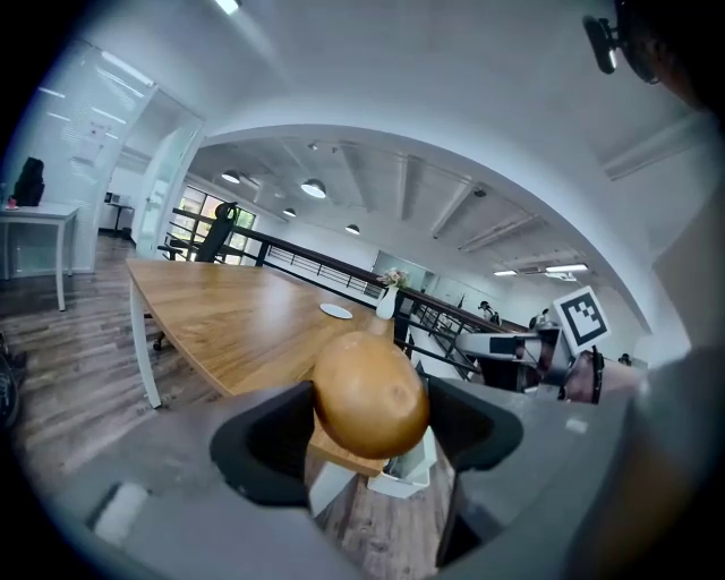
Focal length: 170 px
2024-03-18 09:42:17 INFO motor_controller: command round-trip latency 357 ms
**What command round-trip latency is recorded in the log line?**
The recorded command round-trip latency is 357 ms.

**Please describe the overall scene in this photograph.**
The photograph shows a bright indoor space with white walls, a dark railing and wood-look flooring, seen through a wide-angle lens. In the foreground, a gripper with black fingers holds a rounded, brownish-yellow object in front of a wooden table bearing a white plate and a vase of flowers. A square black-and-white marker is visible on the right, and glass partitions stand on the left.

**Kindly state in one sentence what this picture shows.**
This picture shows a gripper holding a rounded, brownish-yellow object near a wooden table in a bright, office-like room.

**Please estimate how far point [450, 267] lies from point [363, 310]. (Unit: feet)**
17.9 ft

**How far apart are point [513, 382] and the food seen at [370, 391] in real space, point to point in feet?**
0.7 ft

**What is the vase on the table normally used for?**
A vase is normally used for holding and displaying flowers.

